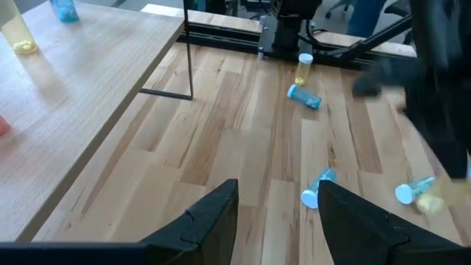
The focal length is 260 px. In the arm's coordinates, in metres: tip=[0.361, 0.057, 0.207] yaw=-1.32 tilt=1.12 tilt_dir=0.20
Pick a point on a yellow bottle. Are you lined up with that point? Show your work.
Yellow bottle: at (17, 33)
Going straight down, the gripper lands: below the picture
Gap right in the picture ≈ -0.259 m
Gap up in the picture ≈ 0.211 m
Picture right, in the arm's axes = (cos(yaw), sin(yaw)) = (cos(-1.32), sin(-1.32)) = (0.248, -0.969)
Picture up, in the arm's axes = (-sin(yaw), cos(yaw)) = (0.969, 0.248)
Move = gap right × picture right + gap up × picture up = -0.259 × (0.248, -0.969) + 0.211 × (0.969, 0.248) = (0.140, 0.303) m
New position = tip + move = (0.361, 0.057) + (0.140, 0.303) = (0.501, 0.360) m
Length of the move = √(0.140² + 0.303²) = 0.334 m
Lined up (within 0.02 m)? 0.334 ≥ 0.02, so no
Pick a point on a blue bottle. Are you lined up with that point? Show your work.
Blue bottle: at (310, 193)
Going straight down, the gripper lands: below the picture
Gap right in the picture ≈ 0.077 m
Gap up in the picture ≈ 0.134 m
Picture right, in the arm's axes = (cos(yaw), sin(yaw)) = (cos(-1.32), sin(-1.32)) = (0.248, -0.969)
Picture up, in the arm's axes = (-sin(yaw), cos(yaw)) = (0.969, 0.248)
Move = gap right × picture right + gap up × picture up = 0.077 × (0.248, -0.969) + 0.134 × (0.969, 0.248) = (0.149, -0.041) m
New position = tip + move = (0.361, 0.057) + (0.149, -0.041) = (0.510, 0.016) m
Length of the move = √(0.149² + (-0.041)²) = 0.155 m
Lined up (within 0.02 m)? 0.155 ≥ 0.02, so no
